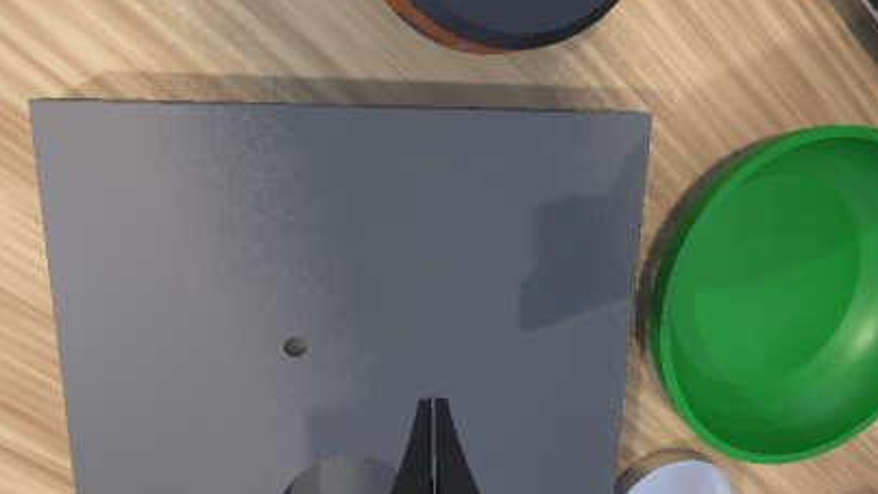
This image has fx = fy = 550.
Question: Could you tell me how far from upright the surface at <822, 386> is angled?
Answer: 48 degrees.

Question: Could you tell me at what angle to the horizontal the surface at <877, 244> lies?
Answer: 36 degrees.

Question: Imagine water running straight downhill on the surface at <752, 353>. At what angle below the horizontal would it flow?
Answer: 0 degrees.

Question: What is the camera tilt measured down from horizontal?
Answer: 69 degrees.

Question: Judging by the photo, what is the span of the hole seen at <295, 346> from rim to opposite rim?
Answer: 7 mm.

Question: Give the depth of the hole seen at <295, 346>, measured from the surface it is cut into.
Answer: 3 mm.

